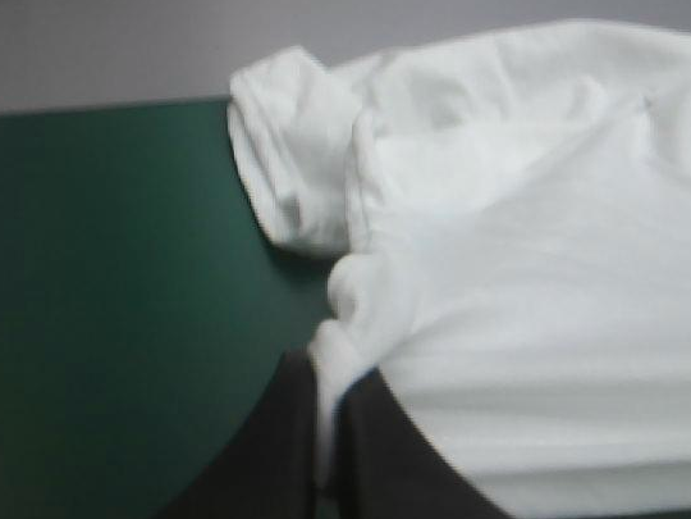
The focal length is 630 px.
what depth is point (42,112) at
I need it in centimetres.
37.7 centimetres

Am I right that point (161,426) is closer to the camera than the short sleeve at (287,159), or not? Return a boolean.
true

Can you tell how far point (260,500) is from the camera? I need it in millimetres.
72 millimetres

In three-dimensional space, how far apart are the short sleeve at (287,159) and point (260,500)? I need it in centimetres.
28.9 centimetres

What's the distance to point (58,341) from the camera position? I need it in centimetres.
29.3 centimetres

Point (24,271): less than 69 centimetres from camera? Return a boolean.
true

